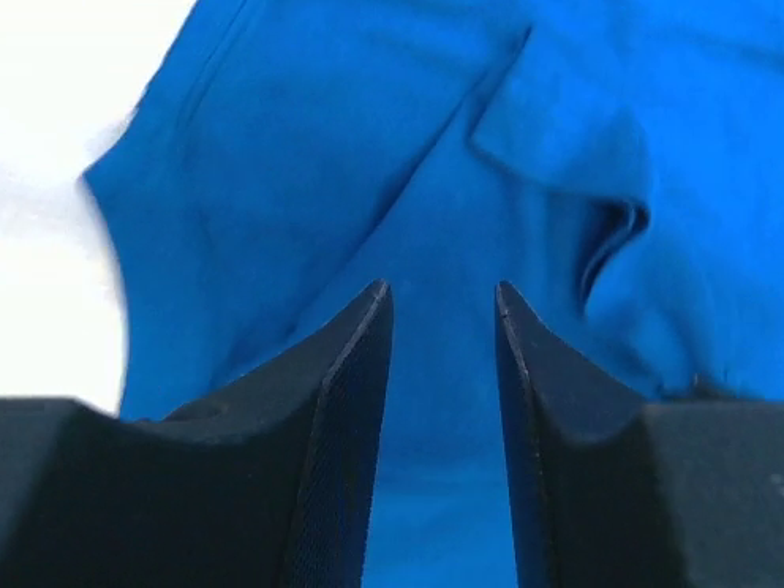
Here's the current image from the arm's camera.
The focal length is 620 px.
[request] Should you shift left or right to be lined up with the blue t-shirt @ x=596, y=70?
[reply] Should be right.
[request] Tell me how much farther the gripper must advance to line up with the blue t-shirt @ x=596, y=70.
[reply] 9.3 cm in the pointing direction.
